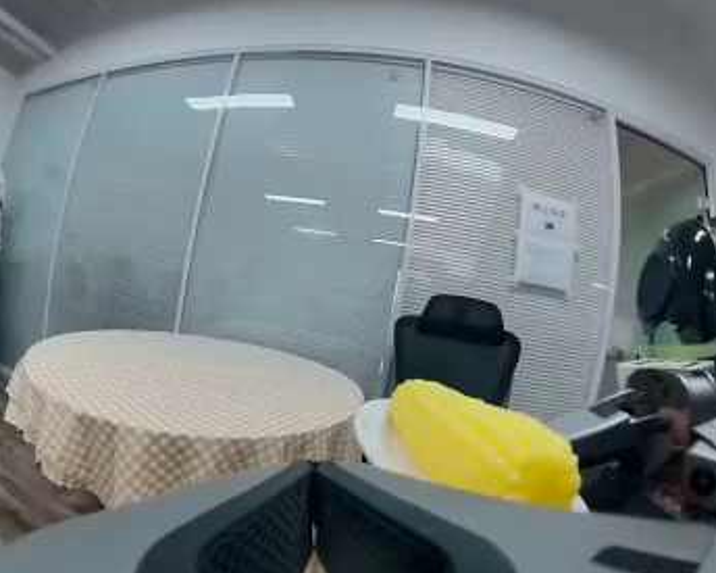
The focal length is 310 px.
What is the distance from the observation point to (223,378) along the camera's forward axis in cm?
76.1

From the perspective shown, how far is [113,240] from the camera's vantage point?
1.491 m

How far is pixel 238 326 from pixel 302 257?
1.533ft

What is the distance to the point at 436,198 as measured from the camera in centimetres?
150.8

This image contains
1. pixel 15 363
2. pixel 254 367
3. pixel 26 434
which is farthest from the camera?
pixel 15 363

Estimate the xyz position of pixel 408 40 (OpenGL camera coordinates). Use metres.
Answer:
(0.334, 1.393, -1.581)

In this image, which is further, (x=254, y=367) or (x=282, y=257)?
(x=282, y=257)

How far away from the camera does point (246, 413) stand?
0.562m

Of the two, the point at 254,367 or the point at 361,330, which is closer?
the point at 254,367

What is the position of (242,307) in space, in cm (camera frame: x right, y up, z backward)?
(-56.4, -9.9, -146.6)

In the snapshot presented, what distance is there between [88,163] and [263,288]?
59.60 inches

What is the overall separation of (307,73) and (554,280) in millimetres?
1667

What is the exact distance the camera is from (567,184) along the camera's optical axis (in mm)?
1520

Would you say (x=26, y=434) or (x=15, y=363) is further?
(x=15, y=363)

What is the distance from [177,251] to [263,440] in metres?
1.358

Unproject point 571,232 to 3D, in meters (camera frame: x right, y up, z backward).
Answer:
(1.083, 0.282, -1.491)

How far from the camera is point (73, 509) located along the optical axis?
73.5 cm

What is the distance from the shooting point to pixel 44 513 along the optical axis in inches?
25.01

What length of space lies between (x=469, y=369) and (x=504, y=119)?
50.67 inches

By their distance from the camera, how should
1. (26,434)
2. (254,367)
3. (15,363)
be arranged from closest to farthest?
(26,434)
(254,367)
(15,363)

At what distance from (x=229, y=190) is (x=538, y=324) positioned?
167.2cm

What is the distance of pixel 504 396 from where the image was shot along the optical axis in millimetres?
1208

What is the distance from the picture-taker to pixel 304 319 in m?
1.462
